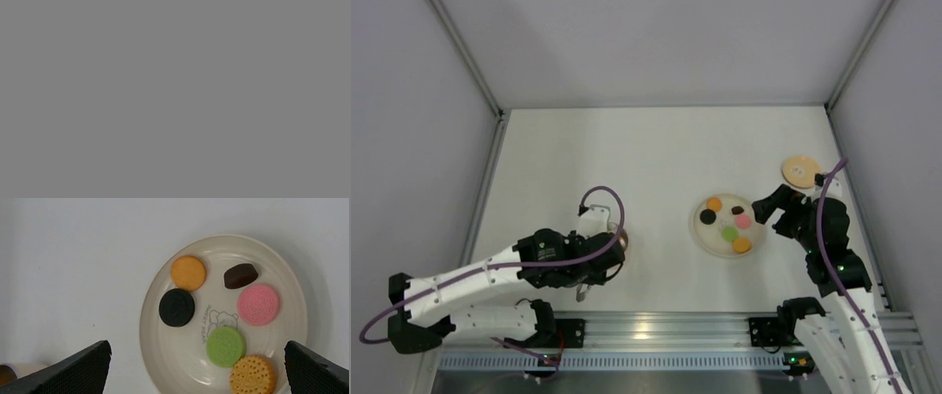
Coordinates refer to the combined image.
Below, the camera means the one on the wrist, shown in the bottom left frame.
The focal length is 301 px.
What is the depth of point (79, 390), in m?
0.111
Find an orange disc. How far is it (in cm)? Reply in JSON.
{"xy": [188, 272], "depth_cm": 35.2}
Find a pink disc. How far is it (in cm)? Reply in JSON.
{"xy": [258, 304], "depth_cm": 31.2}
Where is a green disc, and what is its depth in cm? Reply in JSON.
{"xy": [226, 346], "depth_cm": 31.9}
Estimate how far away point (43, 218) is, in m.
0.554
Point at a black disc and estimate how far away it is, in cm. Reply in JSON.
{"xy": [177, 307], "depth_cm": 35.2}
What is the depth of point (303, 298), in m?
0.283
